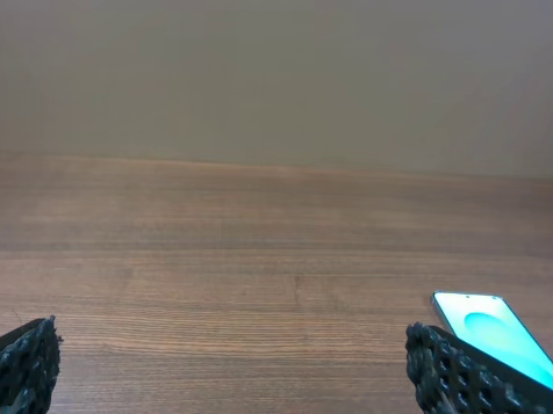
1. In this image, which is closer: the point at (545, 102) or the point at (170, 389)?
point at (170, 389)
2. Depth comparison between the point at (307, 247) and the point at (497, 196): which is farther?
point at (497, 196)
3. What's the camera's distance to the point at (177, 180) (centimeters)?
56
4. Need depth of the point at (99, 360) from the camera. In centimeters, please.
28
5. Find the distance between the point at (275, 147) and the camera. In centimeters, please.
63
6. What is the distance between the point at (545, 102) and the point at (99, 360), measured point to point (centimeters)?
73
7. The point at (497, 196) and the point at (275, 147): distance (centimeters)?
36
